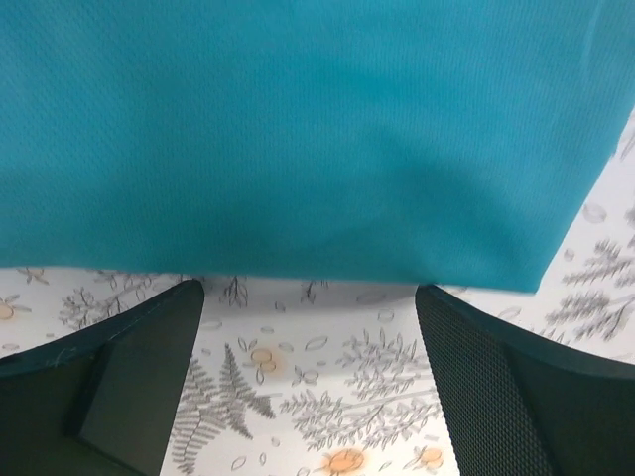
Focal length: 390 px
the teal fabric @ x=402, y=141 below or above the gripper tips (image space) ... above
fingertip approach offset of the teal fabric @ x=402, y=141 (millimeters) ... 19
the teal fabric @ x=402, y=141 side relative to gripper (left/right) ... right
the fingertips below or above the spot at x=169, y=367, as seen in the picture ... above
